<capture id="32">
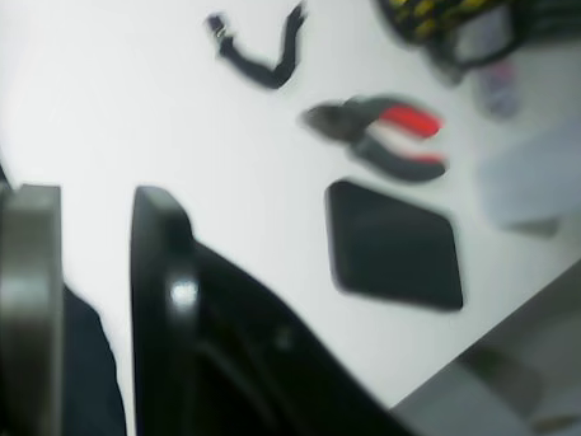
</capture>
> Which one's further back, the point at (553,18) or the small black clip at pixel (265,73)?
the point at (553,18)
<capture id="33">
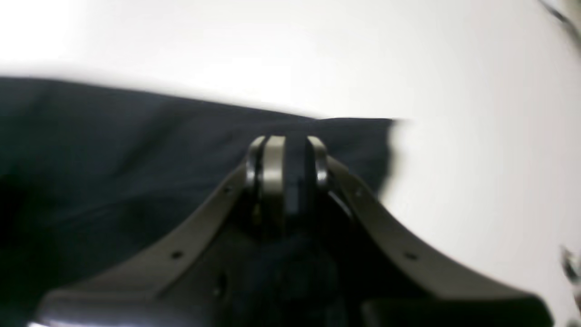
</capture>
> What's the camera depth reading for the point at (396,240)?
about 2.3 inches
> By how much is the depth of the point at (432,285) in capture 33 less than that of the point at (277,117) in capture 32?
17.6 inches
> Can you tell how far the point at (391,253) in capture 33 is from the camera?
about 2.1 inches
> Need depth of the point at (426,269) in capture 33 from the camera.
about 1.9 inches
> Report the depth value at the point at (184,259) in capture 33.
about 2.0 inches
